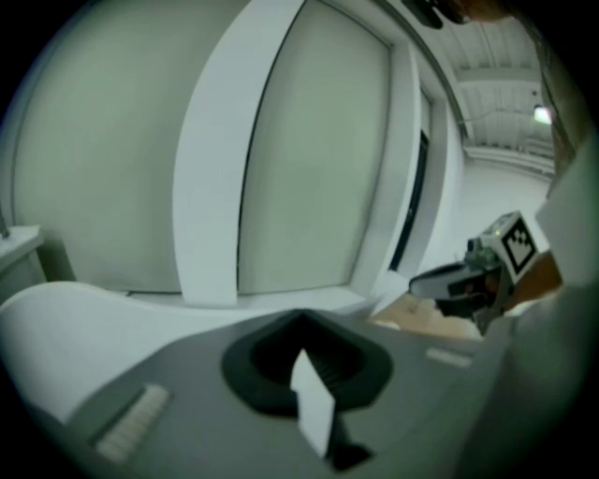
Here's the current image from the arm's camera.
What's the range from the camera to the spot at pixel [288, 161] in centimetres? Roughly is fine. Answer in JSON. -> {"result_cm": 58}
How far away from the viewer does the spot at pixel [347, 118] sit in centimetres? Roughly is fine. Answer in JSON. -> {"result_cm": 60}
How far away does the spot at pixel [385, 266] sit from the point where this was shot in centimetres? Roughly is fine. Answer in JSON. -> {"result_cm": 83}
Please compare the spot at pixel [337, 226] and the spot at pixel [313, 180] and say which is nearer to the camera. Answer in JSON. -> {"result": "spot at pixel [313, 180]"}
Tell me the distance from the viewpoint to the spot at pixel [197, 123]. [centimetres] Roughly is fine. Answer in JSON. -> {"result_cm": 28}
I want to know how far the spot at pixel [197, 123] is from the spot at pixel [288, 161]. [centimetres] Roughly is fine. Answer in JSON. -> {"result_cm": 39}
Distance of the spot at pixel [313, 180] relative to the spot at pixel [337, 226] in centimetres? Roughly is fine. Answer in JSON. -> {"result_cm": 31}
